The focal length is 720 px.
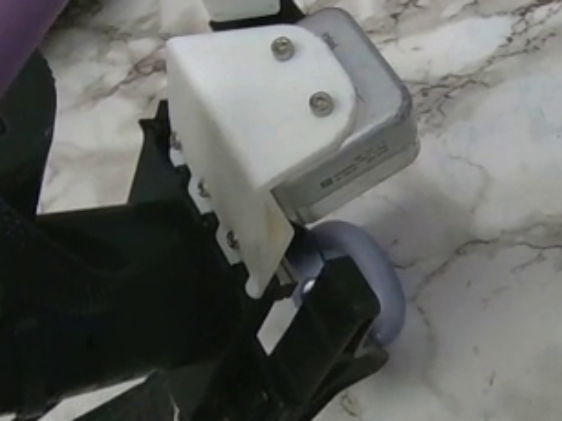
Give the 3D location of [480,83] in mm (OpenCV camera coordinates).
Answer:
(90, -57, 322)

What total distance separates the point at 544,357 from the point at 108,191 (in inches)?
10.81

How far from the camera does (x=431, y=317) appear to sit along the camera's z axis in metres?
0.312

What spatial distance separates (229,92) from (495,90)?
0.173m

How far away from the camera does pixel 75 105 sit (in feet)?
1.566

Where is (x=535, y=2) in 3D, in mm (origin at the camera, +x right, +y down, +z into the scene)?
(112, -91, 315)

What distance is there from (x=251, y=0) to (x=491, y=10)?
0.175 meters

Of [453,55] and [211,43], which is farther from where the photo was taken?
[453,55]

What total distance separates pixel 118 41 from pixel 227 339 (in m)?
0.291

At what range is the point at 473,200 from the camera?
0.313 metres

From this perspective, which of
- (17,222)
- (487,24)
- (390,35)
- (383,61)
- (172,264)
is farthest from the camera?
(390,35)

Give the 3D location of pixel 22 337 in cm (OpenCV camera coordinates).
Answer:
(-6.6, 3.4, 19.6)

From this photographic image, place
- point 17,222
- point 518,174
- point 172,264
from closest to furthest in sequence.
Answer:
1. point 17,222
2. point 172,264
3. point 518,174

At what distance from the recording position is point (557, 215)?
0.289 meters

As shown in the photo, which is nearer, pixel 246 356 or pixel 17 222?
pixel 17 222

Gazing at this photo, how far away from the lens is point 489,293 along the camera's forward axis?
0.981ft

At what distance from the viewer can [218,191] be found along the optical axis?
0.676 ft

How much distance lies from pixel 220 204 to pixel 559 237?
15.3 cm

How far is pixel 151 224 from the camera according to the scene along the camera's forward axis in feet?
0.745

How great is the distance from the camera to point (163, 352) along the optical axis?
224 mm

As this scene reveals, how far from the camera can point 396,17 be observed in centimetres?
35.6
